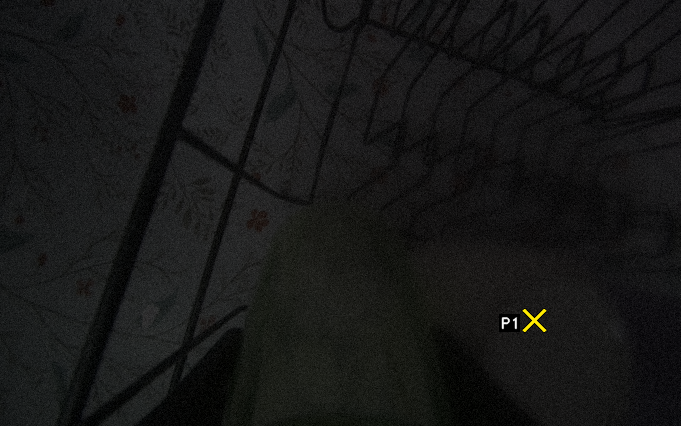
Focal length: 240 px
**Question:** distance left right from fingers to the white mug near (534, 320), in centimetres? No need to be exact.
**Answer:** 8 centimetres to the right

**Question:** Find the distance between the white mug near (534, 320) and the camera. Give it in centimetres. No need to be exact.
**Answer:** approx. 9 centimetres

